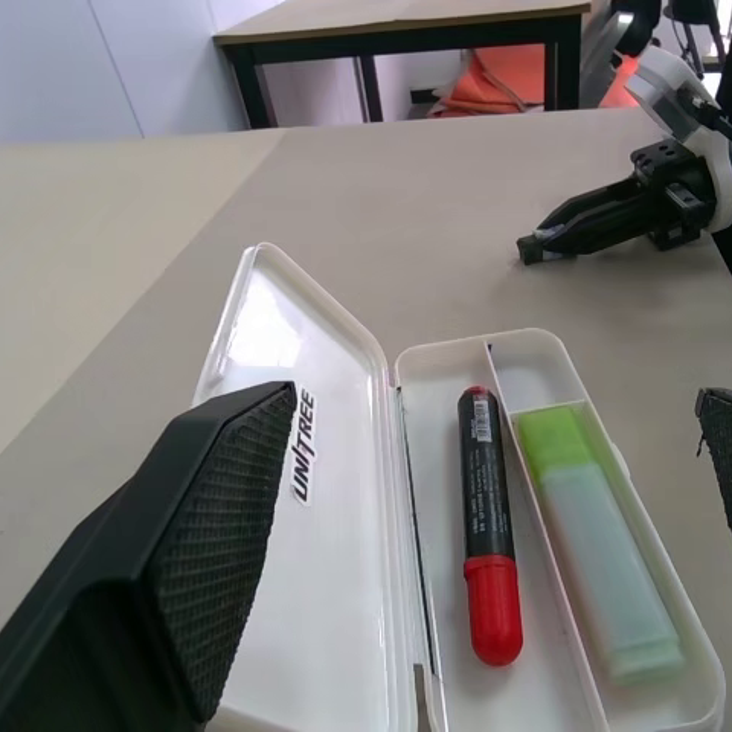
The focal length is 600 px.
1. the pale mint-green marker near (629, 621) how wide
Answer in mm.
25 mm wide.
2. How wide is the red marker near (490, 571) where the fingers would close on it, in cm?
Something like 1.6 cm.
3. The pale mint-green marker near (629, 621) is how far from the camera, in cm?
That's 18.7 cm.
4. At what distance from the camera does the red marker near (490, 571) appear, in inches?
Around 7.8 in.
